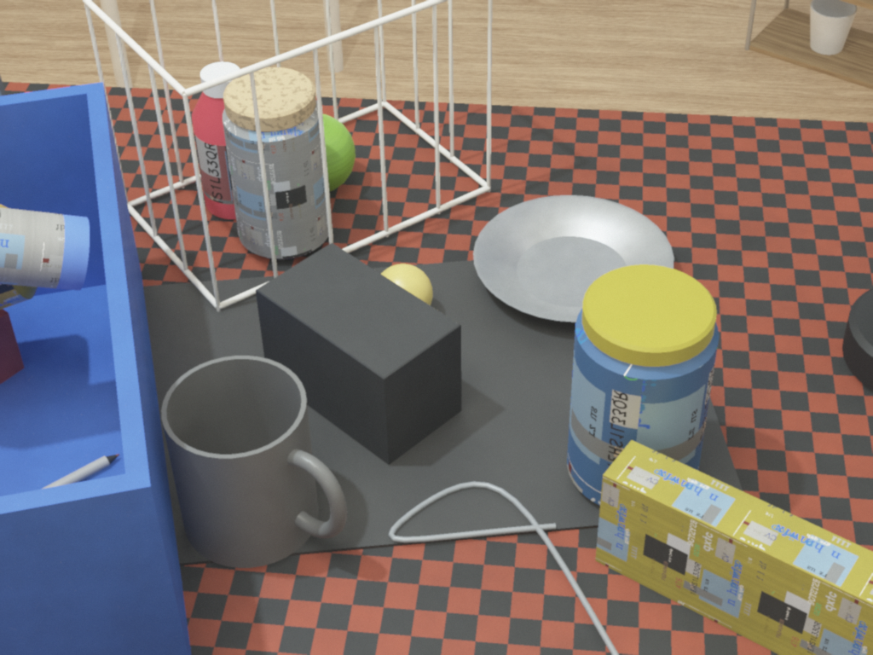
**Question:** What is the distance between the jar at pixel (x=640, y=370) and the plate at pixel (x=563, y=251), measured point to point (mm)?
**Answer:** ~289 mm.

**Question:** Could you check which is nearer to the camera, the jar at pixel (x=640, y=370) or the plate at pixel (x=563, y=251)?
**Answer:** The jar.

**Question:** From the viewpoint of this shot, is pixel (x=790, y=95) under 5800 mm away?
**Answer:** Yep.

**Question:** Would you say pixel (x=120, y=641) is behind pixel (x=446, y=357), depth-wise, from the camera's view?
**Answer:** Nope.

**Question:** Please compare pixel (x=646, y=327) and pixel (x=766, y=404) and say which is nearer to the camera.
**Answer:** Pixel (x=646, y=327).

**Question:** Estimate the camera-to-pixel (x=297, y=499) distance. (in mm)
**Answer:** ~869 mm.

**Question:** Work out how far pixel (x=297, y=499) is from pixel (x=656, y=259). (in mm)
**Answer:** ~358 mm.

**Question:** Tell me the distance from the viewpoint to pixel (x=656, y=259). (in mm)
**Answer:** ~1075 mm.

